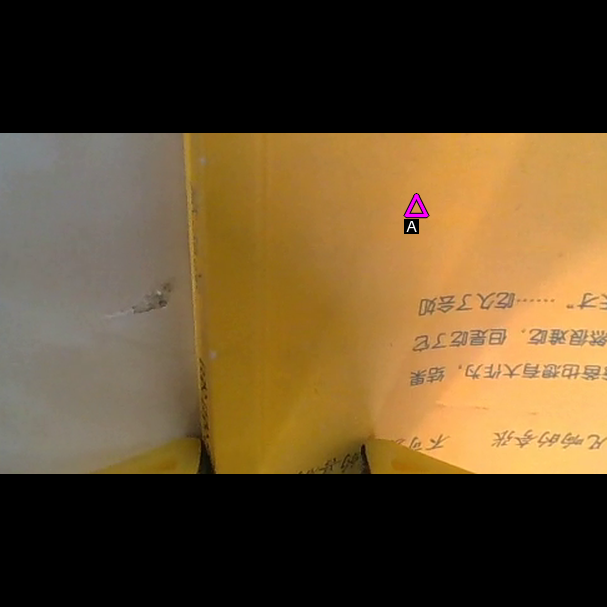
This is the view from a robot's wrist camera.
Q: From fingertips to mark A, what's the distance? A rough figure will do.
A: Around 2 in to mark A.
